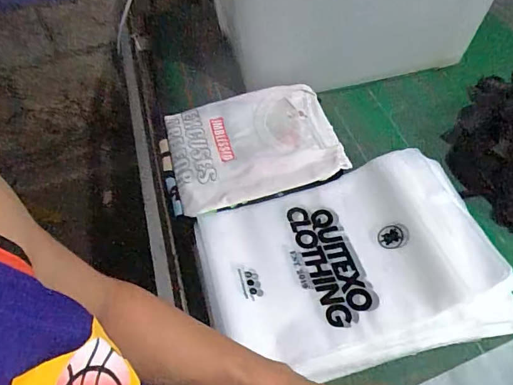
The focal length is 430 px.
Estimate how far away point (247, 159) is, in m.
0.732
